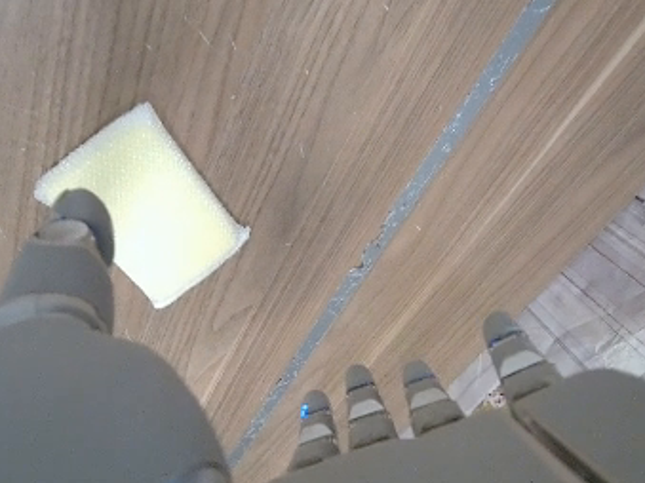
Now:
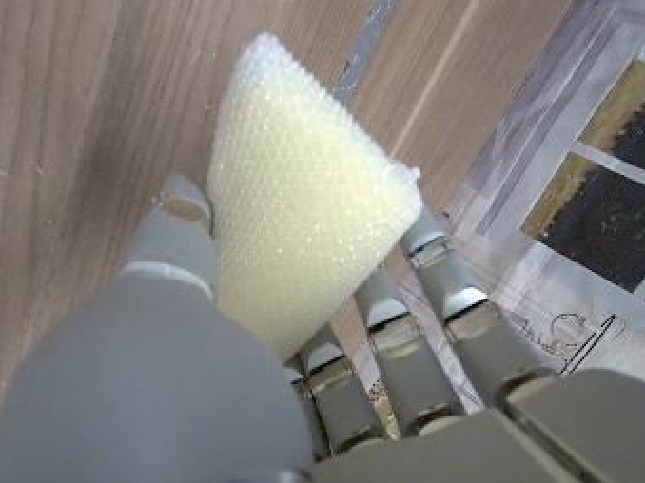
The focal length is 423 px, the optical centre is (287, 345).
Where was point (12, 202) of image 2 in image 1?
[206, 75]
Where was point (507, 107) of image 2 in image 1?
out of view
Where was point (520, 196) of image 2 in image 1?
out of view
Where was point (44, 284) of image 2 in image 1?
[216, 160]
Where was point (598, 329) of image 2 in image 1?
out of view
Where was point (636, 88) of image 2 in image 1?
out of view
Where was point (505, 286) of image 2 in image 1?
out of view
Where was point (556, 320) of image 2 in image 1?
out of view
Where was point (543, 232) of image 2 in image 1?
out of view
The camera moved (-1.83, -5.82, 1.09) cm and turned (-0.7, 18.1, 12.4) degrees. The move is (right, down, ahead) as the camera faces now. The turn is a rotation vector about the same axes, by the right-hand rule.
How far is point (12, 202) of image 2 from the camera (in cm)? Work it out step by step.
Match in image 1: (206, 75)
Lens distortion: small, but non-square pixels can throw off triangulation
Depth ~ 18.5 cm
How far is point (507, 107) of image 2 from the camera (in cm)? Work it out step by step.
Match in image 1: out of view, so can't triangulate
Depth ~ 46.2 cm
